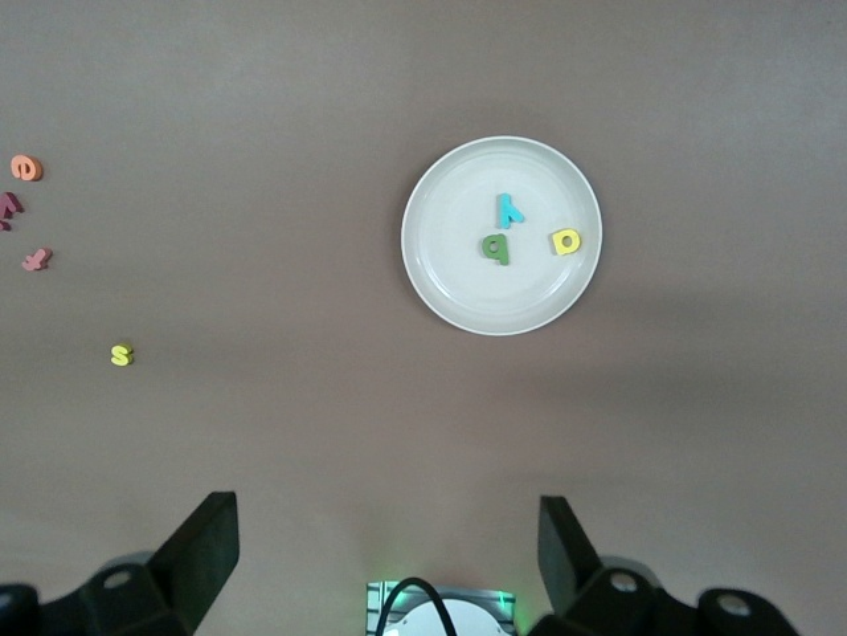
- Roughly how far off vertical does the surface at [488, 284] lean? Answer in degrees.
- 89 deg
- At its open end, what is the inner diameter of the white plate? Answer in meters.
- 0.19 m
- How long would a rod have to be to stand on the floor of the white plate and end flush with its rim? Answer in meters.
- 0.02 m
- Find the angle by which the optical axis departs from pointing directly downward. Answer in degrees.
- 18 deg
